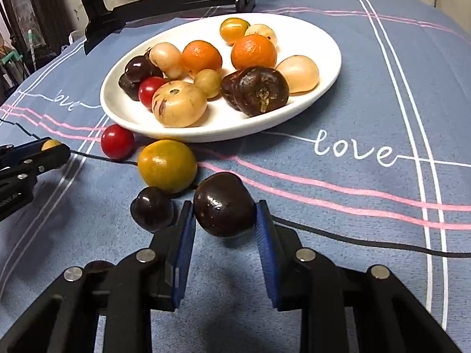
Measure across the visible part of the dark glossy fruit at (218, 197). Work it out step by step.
Physical size ~ 3.5 cm
Opposite edges: (207, 177), (239, 234)
Size in the image = sqrt((239 - 207)**2 + (234 - 177)**2) = 65 px
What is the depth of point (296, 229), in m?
0.143
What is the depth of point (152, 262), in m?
0.073
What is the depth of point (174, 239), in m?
0.088
